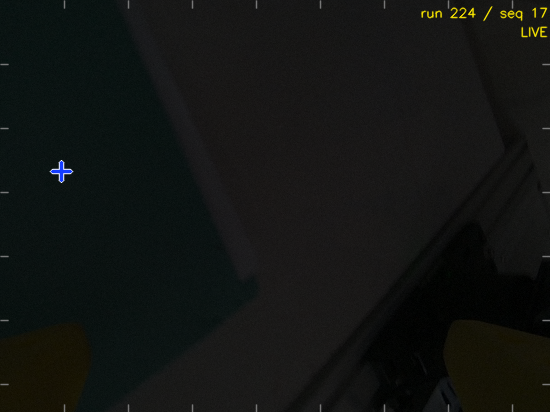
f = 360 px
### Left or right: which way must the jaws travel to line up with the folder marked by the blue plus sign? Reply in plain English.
Left for the folder marked by the blue plus sign.

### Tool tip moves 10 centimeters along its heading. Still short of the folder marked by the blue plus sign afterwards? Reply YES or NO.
NO

